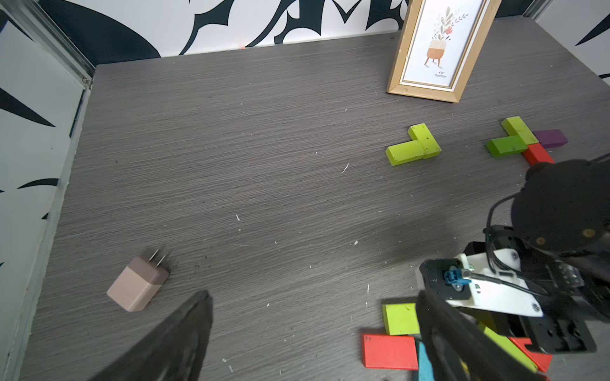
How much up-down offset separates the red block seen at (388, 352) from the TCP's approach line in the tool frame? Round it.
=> Down 18 centimetres
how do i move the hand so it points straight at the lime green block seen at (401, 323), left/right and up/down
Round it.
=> Right 11 centimetres and down 16 centimetres
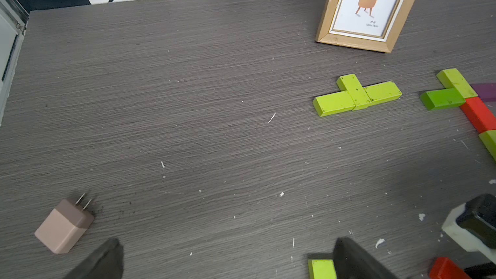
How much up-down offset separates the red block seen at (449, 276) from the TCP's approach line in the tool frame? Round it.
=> Down 17 centimetres
